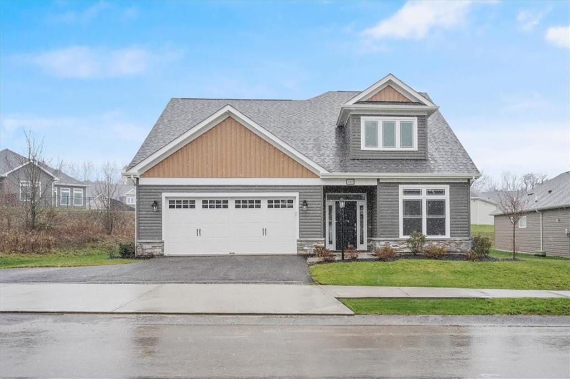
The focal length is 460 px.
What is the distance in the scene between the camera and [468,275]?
43.4 feet

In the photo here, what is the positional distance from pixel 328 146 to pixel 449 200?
5.59 metres

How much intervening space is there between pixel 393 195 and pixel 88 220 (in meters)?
18.9

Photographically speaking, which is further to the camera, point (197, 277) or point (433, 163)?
point (433, 163)

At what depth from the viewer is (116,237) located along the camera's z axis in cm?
2573

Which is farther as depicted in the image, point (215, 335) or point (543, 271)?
point (543, 271)

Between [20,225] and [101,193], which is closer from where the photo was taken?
[20,225]

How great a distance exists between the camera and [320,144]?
2062cm

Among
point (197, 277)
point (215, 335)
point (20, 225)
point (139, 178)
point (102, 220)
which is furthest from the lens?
point (102, 220)

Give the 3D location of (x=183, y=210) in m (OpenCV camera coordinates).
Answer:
(-4.04, 0.83, 18.41)

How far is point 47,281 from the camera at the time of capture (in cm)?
1240

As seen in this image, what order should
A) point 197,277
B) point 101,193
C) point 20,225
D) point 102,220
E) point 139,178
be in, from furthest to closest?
point 101,193 → point 102,220 → point 20,225 → point 139,178 → point 197,277

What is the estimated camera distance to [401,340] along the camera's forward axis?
7160mm

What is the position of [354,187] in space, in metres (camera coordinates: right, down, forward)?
(3.04, -0.08, 20.02)

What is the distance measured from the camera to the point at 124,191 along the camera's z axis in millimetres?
73438

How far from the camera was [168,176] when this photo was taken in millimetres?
18234

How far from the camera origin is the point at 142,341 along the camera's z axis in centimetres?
694

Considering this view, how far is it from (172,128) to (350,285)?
12.9 metres

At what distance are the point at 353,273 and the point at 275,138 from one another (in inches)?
277

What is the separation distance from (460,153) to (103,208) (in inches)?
899

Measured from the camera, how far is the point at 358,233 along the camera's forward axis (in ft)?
65.9

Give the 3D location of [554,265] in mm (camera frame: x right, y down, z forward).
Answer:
(9139, 2599, 15641)

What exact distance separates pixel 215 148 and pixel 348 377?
46.2 feet
